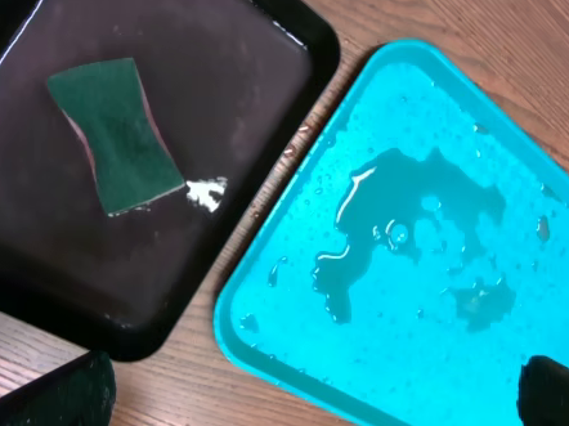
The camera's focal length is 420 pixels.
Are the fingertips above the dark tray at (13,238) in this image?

no

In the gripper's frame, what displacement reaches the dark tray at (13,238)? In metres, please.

0.202 left; 0.057 down; 0.173 forward

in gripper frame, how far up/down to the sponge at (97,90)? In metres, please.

0.035 up

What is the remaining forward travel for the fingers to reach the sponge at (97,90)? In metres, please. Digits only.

0.193

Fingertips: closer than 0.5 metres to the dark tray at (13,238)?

yes

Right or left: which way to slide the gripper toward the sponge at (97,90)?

left

